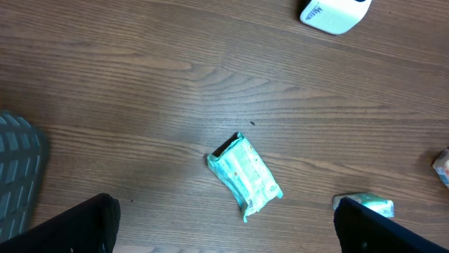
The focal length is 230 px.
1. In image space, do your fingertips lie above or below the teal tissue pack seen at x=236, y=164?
Below.
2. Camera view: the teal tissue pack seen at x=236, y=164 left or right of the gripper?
Right.
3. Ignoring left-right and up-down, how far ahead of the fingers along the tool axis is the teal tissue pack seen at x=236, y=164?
Approx. 208 millimetres.
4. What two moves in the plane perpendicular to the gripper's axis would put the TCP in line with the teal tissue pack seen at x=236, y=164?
Right 15 millimetres / down 124 millimetres.
